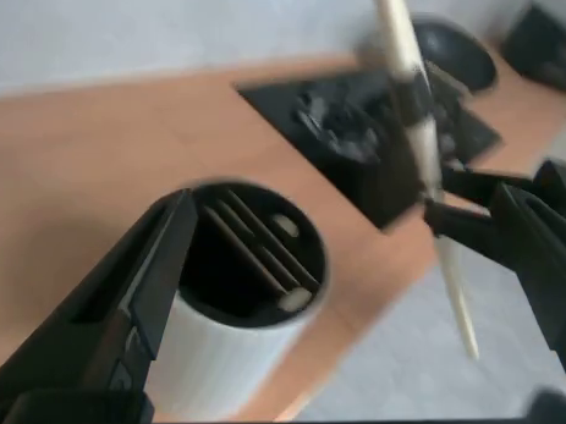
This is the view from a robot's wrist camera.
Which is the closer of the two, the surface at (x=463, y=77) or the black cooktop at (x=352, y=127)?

the black cooktop at (x=352, y=127)

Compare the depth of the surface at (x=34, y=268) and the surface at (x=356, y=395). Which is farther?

the surface at (x=356, y=395)

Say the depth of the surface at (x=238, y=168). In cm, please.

67.0 centimetres

